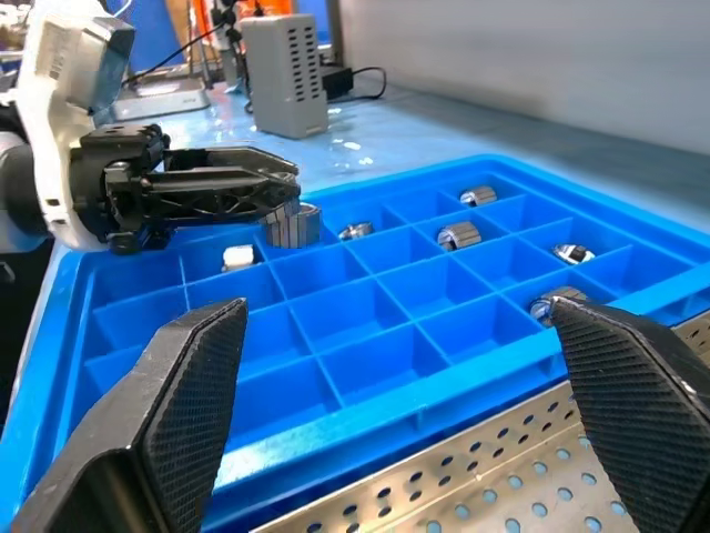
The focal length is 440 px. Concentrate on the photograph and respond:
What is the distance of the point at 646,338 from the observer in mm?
73

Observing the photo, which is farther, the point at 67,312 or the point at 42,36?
the point at 67,312

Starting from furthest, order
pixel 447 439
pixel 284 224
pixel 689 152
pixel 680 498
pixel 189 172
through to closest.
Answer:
pixel 689 152
pixel 284 224
pixel 189 172
pixel 447 439
pixel 680 498

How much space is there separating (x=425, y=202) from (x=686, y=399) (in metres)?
0.34

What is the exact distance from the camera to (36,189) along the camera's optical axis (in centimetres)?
21.5

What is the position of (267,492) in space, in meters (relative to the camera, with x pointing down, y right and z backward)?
(0.079, -0.029, -0.153)

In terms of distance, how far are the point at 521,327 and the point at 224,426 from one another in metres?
0.20

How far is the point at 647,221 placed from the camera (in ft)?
0.92

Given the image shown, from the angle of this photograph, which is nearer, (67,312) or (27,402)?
(27,402)

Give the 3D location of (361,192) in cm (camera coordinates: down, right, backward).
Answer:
(-6.3, 0.9, -36.4)

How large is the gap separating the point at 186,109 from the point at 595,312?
3.456 ft

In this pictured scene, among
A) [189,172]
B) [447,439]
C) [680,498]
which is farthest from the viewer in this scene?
[189,172]

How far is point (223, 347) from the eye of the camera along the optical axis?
85mm

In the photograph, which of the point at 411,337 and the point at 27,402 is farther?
the point at 411,337

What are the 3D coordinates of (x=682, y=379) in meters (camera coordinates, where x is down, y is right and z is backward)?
(0.016, 0.049, -0.064)

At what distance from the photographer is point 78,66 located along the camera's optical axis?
0.646ft

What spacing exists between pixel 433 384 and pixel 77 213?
187mm

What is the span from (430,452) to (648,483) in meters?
0.11

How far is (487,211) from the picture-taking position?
1.176ft

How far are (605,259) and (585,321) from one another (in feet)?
0.73

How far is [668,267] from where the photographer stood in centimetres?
26.2

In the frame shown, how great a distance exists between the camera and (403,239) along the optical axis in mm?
331

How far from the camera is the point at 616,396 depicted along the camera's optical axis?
78mm
